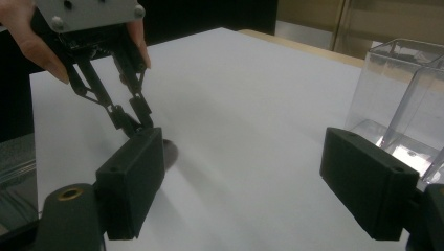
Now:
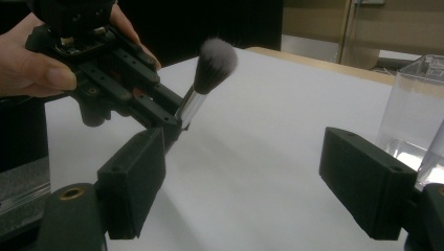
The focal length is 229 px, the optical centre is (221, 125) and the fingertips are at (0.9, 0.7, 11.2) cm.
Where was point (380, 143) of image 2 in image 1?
[350, 122]
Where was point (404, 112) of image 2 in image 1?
[373, 92]
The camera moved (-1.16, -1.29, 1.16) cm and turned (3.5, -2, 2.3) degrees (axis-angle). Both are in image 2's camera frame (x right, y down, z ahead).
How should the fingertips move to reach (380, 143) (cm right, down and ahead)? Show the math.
Match in image 1: (350, 122)
Lens distortion: small
With the camera's turn undone = (350, 122) rotated by (-3.5, 2, -2.3) degrees = (361, 131)
Parallax in x = 361 − 380 = -19 px
Pixels from centre = 361 − 221 = 140 px
Depth = (focal length × move right − pixels from centre × move ahead) / parallax = (229 × (-1.16) − 140 × 1.16) / (-19) = (-265.64 − 162.4) / (-19) = -428.04 / (-19) = 22.5 cm
Right of the camera ≈ 15.8 cm
Down from the camera ≈ 1.8 cm
From the fingertips = (right, down, depth) − fingertips = (15.8, 1.8, 22.5) − (0.9, 0.7, 11.2) = (14.9, 1.1, 11.3) cm
Is that point where the fingertips would close? no
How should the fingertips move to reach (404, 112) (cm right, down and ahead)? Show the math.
Match in image 1: (373, 92)
Lens distortion: small
With the camera's turn undone = (373, 92) rotated by (-3.5, 2, -2.3) degrees = (382, 99)
Parallax in x = 382 − 404 = -22 px
Pixels from centre = 382 − 221 = 161 px
Depth = (focal length × move right − pixels from centre × move ahead) / parallax = (229 × (-1.16) − 161 × 1.16) / (-22) = (-265.64 − 186.76) / (-22) = -452.4 / (-22) = 20.6 cm
Right of the camera ≈ 16.7 cm
Down from the camera ≈ -1.2 cm
From the fingertips = (right, down, depth) − fingertips = (16.7, -1.2, 20.6) − (0.9, 0.7, 11.2) = (15.8, -1.9, 9.4) cm
Is that point where the fingertips would close? no
